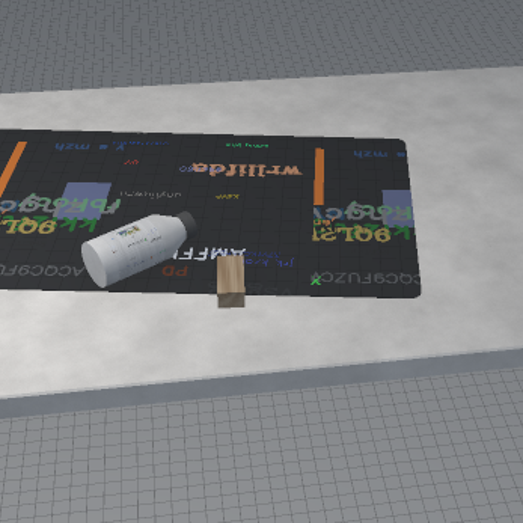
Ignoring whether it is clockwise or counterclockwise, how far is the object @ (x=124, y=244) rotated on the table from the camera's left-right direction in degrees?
37°.
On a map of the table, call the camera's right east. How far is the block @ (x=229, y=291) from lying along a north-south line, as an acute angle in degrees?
1°.
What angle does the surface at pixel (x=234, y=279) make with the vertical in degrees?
90°.
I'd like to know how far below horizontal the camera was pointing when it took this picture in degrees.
38°.
